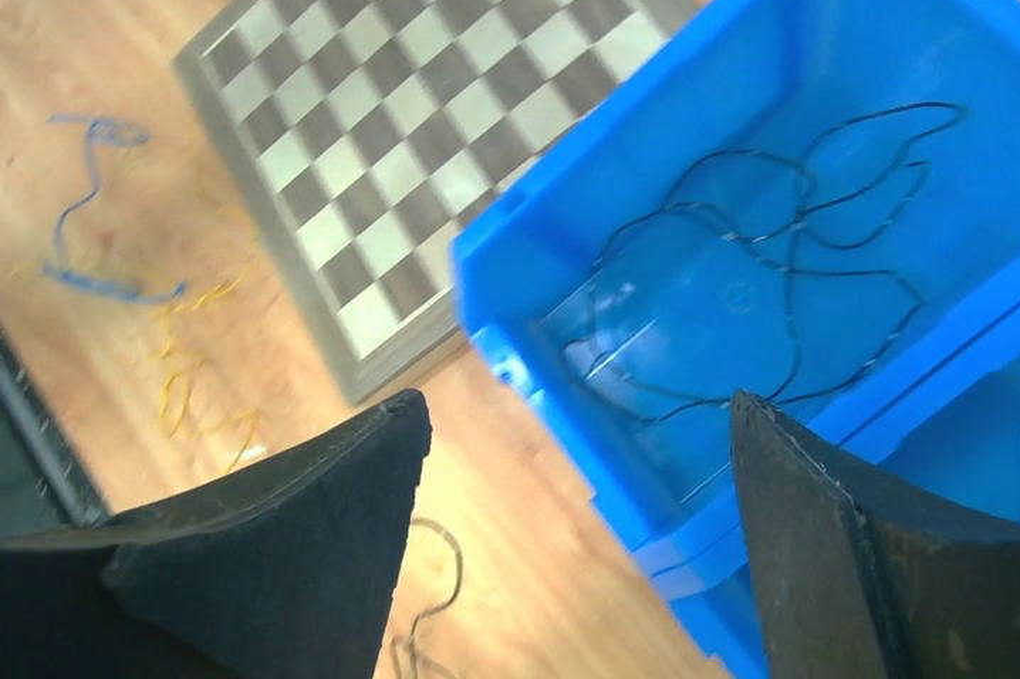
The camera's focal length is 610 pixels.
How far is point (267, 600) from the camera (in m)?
0.08
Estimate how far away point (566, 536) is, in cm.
33.4
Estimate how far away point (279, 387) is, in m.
0.40
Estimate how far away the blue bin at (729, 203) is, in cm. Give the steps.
True size ≈ 14.8 cm
Edges: (610, 100), (927, 374)
Apparent size = √((927 − 610)² + (374 − 100)²) = 419 px
Depth = focal length × true size / apparent size = 610 × 14.8 / 419 = 21.5 cm
